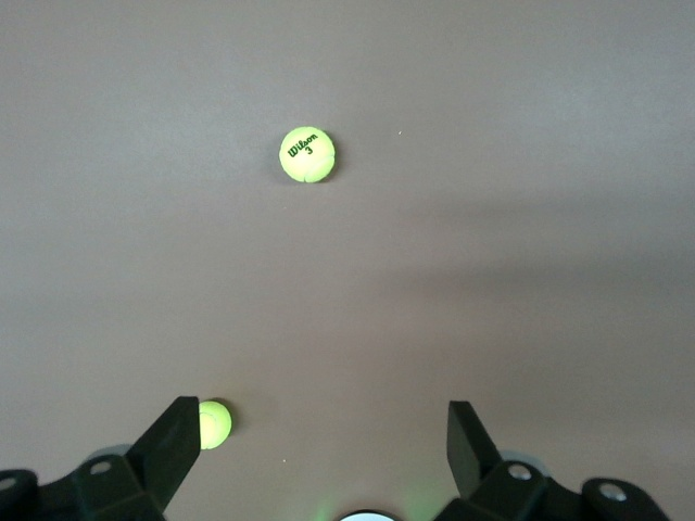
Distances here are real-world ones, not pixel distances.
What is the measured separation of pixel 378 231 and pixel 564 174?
0.260 meters

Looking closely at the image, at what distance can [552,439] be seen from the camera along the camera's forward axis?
2.123 feet

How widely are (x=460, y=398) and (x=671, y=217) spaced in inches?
15.22

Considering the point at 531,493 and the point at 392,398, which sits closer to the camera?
the point at 531,493

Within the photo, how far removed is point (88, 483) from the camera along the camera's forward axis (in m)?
0.101

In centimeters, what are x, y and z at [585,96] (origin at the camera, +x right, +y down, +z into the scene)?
(30.2, -21.8, 53.7)

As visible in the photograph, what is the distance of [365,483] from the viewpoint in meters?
0.674

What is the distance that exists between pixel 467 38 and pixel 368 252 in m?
0.301

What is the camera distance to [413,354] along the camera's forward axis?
62.2 centimetres

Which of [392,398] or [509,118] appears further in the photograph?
[392,398]

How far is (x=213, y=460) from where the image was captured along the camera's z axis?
0.673 m

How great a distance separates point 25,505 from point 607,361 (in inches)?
27.44

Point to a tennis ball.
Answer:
[307, 154]

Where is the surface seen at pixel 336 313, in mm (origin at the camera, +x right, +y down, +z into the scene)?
(-21, 69, 611)

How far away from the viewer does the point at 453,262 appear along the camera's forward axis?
0.590 meters

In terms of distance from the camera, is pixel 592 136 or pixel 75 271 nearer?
pixel 592 136

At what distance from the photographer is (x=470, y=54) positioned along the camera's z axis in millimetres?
530

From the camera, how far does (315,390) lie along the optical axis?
639 mm
